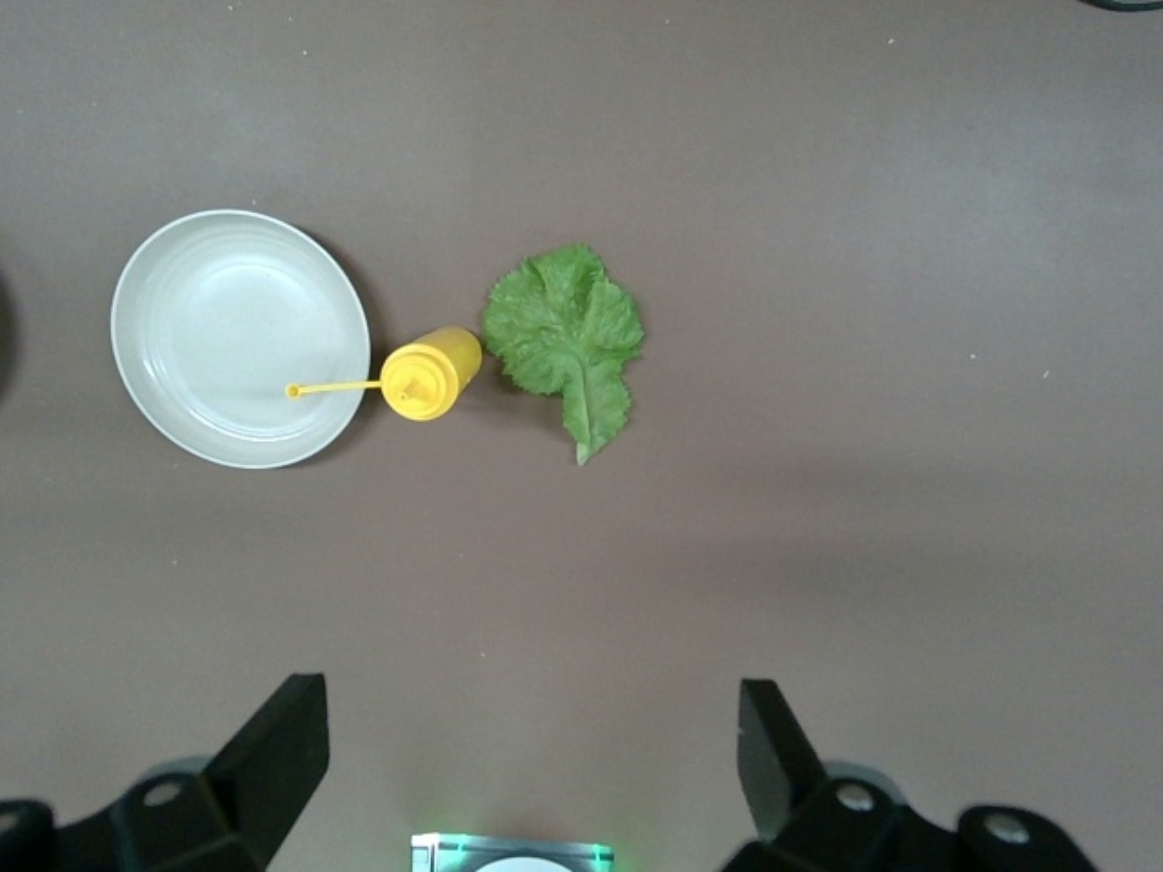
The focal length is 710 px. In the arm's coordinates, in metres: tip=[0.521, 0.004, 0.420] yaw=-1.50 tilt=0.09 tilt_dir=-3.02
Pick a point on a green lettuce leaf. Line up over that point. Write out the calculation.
Green lettuce leaf: at (564, 327)
Going straight down, the gripper lands at: (564, 409)
Offset right in the image ≈ 0.001 m
Offset up in the image ≈ 0.064 m
Image right, in the arm's axes = (cos(yaw), sin(yaw)) = (cos(-1.50), sin(-1.50)) = (0.071, -0.997)
Image up, in the arm's axes = (-sin(yaw), cos(yaw)) = (0.997, 0.071)
Move = offset right · image right + offset up · image up = 0.001 · (0.071, -0.997) + 0.064 · (0.997, 0.071) = (0.064, 0.004) m
Target = tip + move = (0.521, 0.004) + (0.064, 0.004) = (0.585, 0.008) m
Distance to move = √(0.064² + 0.004²) = 0.064 m
Lined up already (within 0.02 m)? 0.064 ≥ 0.02, so no
